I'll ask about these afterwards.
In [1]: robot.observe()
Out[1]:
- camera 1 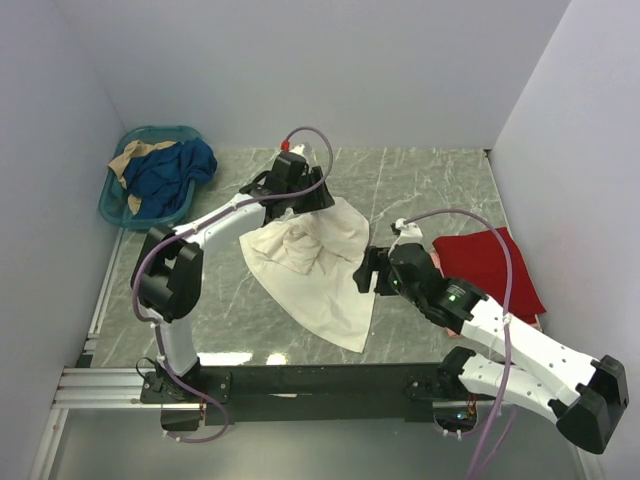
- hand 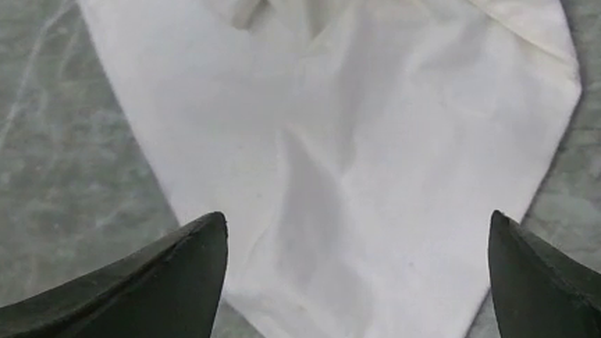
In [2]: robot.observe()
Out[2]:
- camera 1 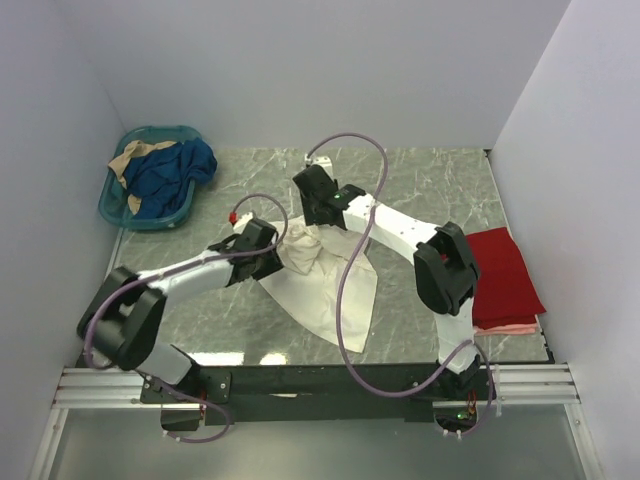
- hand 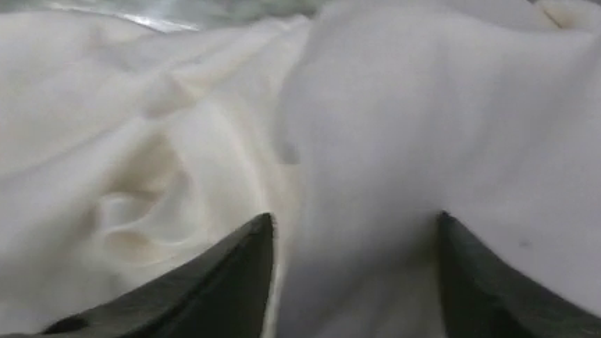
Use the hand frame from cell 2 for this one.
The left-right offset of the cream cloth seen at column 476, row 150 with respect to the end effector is 1.3 inches right.
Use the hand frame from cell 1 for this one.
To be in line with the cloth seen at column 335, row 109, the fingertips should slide 0.7 inches left.
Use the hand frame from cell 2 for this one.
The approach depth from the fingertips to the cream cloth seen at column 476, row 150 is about 0.6 inches.
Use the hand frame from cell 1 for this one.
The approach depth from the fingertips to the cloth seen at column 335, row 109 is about 5.3 inches.
